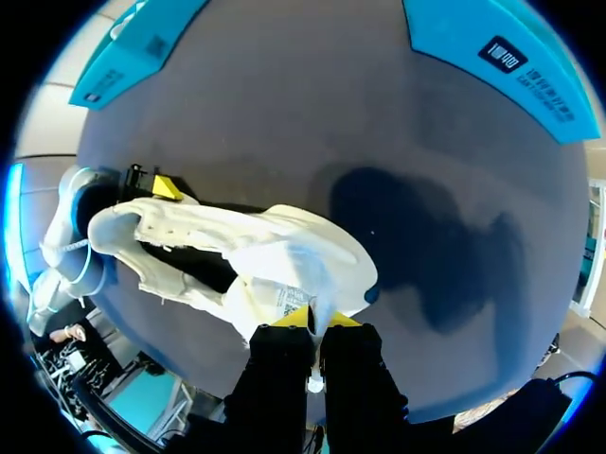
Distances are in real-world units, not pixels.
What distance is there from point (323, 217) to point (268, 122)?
11.8cm

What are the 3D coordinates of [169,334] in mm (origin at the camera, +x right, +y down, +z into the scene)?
(-270, 188, 257)

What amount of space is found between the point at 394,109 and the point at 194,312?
14.41 inches

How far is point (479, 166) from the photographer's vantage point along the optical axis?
0.544ft

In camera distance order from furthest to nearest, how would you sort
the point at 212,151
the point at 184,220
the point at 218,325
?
the point at 218,325, the point at 212,151, the point at 184,220

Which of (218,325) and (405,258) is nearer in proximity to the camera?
(405,258)

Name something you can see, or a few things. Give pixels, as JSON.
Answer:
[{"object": "white tongue", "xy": [285, 294]}, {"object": "shoe", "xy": [276, 237]}]

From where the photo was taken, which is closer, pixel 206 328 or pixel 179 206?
pixel 179 206

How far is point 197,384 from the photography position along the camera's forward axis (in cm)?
27.8

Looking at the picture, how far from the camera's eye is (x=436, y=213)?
0.182 metres

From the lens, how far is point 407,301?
20.0cm

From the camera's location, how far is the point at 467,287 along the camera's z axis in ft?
0.620

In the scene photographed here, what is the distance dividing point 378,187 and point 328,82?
129mm

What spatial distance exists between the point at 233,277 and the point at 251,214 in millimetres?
84

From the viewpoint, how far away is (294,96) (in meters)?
0.178

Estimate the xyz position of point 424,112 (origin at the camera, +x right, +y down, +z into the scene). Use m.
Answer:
(0.118, -0.132, 0.165)

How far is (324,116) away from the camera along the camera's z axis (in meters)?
0.179

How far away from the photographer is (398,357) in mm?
213
